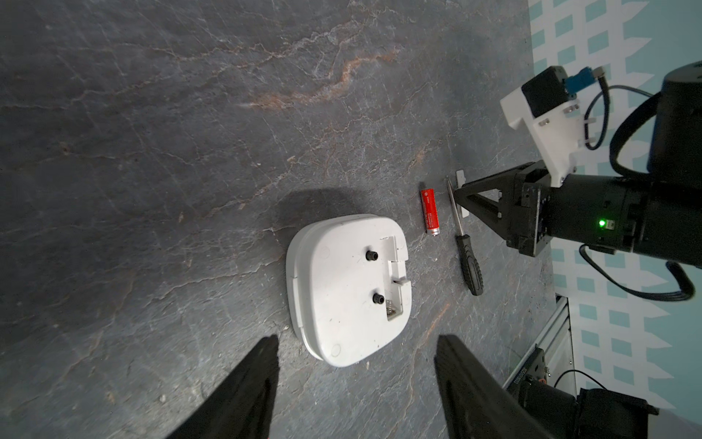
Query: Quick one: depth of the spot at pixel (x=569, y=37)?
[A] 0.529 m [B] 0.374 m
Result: A
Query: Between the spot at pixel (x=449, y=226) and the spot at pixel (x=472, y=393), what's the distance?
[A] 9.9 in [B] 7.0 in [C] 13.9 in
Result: A
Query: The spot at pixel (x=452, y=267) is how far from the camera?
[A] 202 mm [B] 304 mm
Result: B
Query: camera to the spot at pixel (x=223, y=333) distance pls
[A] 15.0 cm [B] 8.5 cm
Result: A
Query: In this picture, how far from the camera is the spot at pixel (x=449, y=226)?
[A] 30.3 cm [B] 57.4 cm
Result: A
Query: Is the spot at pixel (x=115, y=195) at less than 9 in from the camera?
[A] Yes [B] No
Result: A
